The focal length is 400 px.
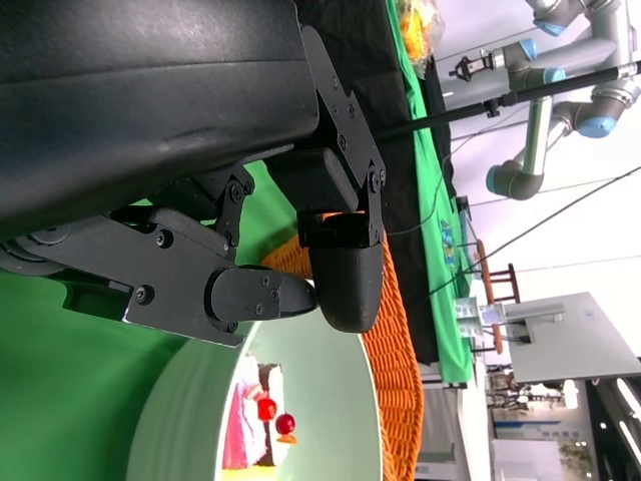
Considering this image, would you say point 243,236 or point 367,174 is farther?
point 243,236

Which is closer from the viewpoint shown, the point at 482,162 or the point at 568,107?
the point at 568,107

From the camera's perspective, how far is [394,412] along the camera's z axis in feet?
1.593

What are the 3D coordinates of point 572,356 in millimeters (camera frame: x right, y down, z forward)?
(779, 366, 1239)

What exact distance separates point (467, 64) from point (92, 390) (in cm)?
143.5

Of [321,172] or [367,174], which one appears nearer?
[321,172]

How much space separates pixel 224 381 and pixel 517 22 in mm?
1856

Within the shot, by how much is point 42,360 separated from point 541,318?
159.3 cm

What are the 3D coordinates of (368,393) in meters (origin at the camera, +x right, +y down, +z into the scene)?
(0.033, 0.125, 0.323)

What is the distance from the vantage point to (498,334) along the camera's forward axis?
3.609ft

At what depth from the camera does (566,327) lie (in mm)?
1372

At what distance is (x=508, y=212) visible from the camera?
193.6 cm

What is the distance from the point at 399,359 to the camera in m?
0.504

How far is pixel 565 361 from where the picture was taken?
1.231 m

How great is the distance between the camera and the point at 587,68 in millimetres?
1412

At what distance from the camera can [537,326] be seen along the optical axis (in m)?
1.431

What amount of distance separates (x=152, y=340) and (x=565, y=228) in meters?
2.041
